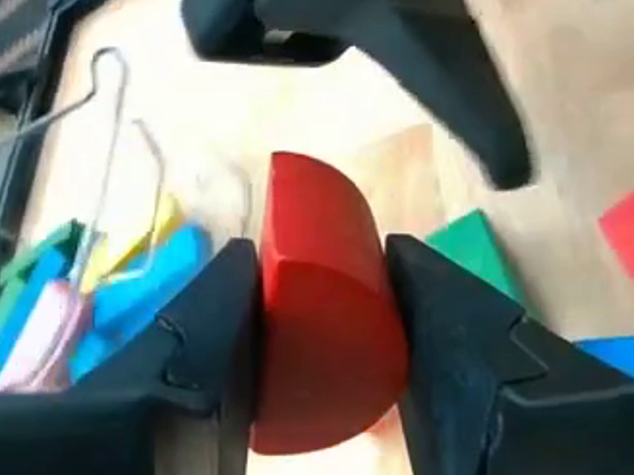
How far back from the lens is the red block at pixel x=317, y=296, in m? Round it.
0.08 m.
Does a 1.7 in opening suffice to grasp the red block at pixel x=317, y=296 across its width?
yep
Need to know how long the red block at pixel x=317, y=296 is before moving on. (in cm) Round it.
It's 5 cm long.
